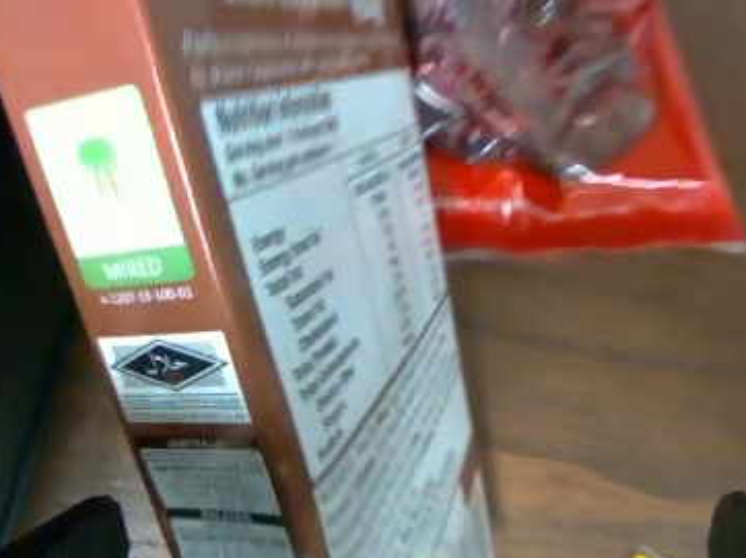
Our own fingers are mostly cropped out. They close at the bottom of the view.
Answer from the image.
How far is the brown biscuit-stick box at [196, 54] from the end of the gripper fingers (inches)? Roughly is fine. Write numbers in words.
three inches
